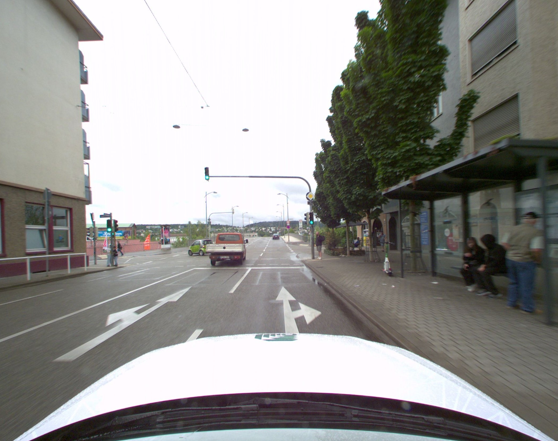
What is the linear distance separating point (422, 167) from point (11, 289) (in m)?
15.6

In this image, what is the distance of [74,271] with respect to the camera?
14.1m

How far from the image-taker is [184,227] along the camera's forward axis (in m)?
71.9

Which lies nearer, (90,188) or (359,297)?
(359,297)

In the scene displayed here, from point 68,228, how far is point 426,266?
64.6 ft

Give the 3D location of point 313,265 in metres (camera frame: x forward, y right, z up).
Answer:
(12.90, 1.76, -2.28)

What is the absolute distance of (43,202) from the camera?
13974 mm

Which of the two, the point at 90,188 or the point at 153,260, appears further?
the point at 153,260

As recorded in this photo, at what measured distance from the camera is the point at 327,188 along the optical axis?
1692cm

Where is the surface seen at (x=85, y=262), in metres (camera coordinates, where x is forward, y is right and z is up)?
(16.73, -12.96, -2.80)

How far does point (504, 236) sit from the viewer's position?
4872 millimetres

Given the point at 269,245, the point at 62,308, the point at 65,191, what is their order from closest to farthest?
the point at 62,308
the point at 65,191
the point at 269,245

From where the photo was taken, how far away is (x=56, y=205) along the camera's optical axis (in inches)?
584

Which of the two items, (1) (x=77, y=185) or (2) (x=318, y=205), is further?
(2) (x=318, y=205)

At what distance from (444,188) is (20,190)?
18.4m

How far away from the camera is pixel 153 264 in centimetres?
1823

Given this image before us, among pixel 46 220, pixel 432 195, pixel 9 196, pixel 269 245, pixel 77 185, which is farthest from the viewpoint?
pixel 269 245

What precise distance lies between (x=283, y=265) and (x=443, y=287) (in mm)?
8661

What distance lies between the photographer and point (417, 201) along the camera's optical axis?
9.66 meters

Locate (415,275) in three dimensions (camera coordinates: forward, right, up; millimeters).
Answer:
(8677, 4597, -1841)

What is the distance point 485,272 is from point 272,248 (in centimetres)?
2674

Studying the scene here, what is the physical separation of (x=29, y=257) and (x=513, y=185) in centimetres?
2007

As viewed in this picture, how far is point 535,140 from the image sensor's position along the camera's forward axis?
413 centimetres
